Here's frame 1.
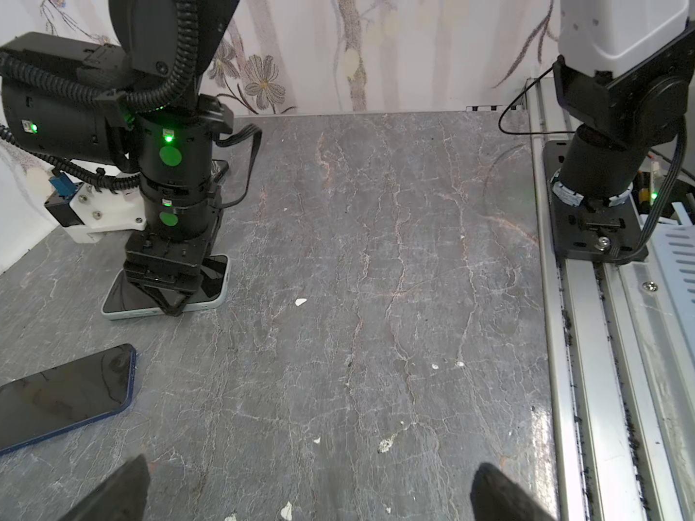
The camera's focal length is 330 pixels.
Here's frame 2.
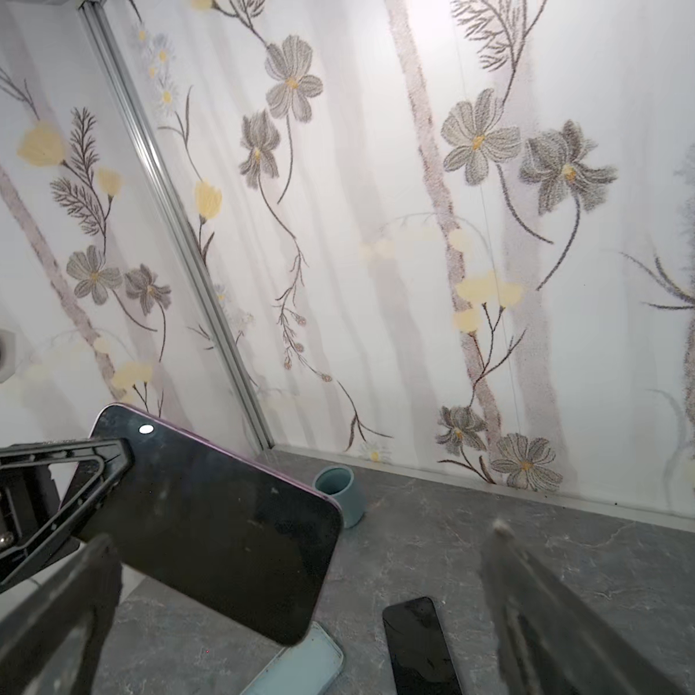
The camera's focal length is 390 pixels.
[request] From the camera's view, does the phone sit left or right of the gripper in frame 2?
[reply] left
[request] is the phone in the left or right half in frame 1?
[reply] left
